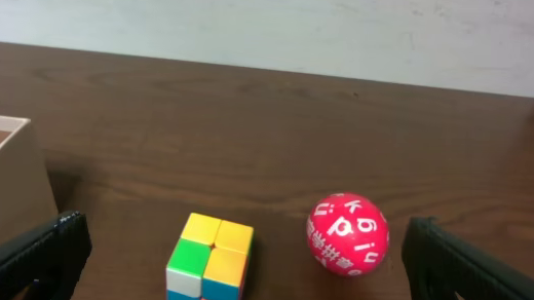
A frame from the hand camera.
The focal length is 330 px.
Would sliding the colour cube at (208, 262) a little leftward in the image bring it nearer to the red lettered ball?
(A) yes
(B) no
B

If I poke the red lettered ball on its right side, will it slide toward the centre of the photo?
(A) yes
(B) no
A

